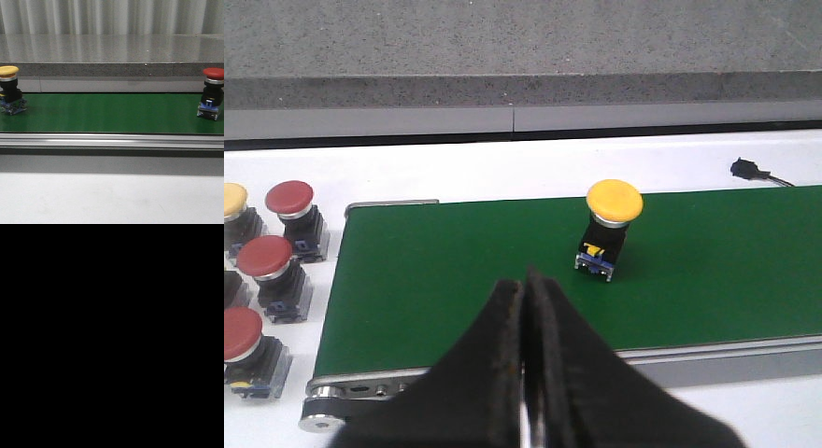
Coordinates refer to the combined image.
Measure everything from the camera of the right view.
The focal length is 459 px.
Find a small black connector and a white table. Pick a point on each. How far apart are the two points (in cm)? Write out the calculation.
Small black connector: at (749, 168), depth: about 55.0 cm
White table: at (505, 168), depth: about 54.4 cm
Gap in the image plane: about 28.9 cm
Depth gap = 55.0 - 54.4 = 0.6 cm
Total distance = sqrt(gap in the image plane^2 + depth gap^2) = sqrt(28.9^2 + 0.6^2) = 28.9 cm
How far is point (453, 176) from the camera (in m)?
0.529
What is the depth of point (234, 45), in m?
0.525
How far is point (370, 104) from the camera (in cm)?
51.9
